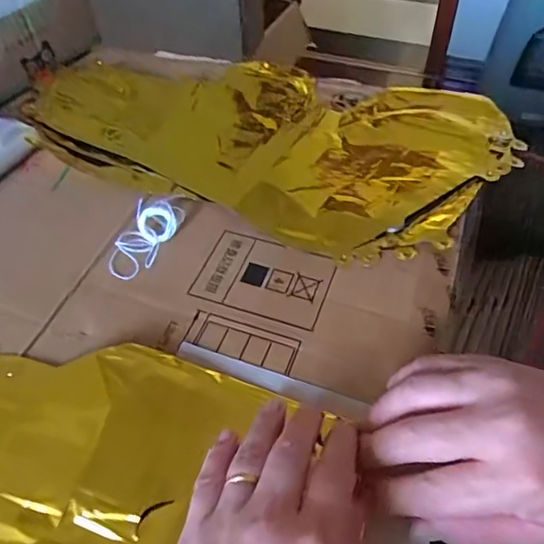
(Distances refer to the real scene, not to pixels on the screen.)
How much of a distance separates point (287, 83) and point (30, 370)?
0.364 m

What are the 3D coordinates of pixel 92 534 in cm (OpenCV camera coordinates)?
(-8.5, 12.5, 24.0)

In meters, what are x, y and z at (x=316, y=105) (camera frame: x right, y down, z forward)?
(0.043, -0.162, 0.492)

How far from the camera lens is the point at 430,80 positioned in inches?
78.48

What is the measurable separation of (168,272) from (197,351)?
0.231 feet

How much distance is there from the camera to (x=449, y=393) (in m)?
0.238

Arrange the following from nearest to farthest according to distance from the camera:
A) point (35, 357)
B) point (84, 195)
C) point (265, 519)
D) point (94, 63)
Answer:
point (265, 519) < point (35, 357) < point (84, 195) < point (94, 63)

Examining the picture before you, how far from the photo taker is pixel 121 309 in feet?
1.107

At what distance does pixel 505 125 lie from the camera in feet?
1.508

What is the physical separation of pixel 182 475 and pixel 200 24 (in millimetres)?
1386

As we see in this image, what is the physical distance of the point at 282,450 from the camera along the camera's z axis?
23.4 cm

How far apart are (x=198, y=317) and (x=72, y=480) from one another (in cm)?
12.0

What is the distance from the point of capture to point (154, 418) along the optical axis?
0.913ft

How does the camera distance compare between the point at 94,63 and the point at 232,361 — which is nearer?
the point at 232,361

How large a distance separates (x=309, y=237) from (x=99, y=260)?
0.153 m

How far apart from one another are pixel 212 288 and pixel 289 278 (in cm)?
5.4

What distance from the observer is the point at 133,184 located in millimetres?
419

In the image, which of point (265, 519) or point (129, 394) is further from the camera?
point (129, 394)

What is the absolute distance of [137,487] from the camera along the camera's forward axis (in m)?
0.254

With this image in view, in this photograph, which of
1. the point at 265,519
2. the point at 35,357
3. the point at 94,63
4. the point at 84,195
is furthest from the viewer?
the point at 94,63

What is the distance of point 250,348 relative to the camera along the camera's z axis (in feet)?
1.036

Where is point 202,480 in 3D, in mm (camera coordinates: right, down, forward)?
(-33, 100, 241)

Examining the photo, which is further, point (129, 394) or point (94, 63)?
point (94, 63)
